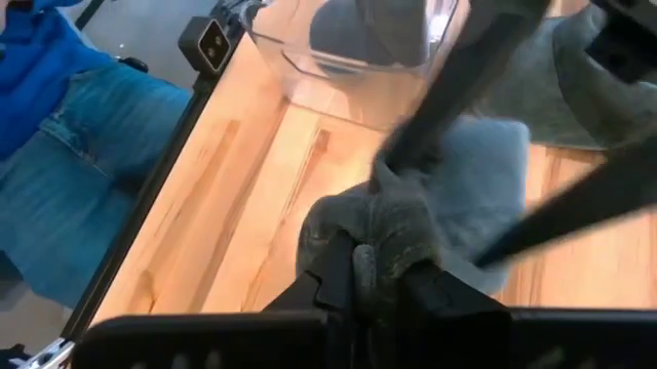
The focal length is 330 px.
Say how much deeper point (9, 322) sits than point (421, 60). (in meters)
0.374
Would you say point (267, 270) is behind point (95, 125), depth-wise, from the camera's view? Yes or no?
No.
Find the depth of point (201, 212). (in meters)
0.326
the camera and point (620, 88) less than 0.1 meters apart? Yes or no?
No.
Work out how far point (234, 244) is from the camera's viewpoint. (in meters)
0.310
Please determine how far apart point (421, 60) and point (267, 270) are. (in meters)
0.217
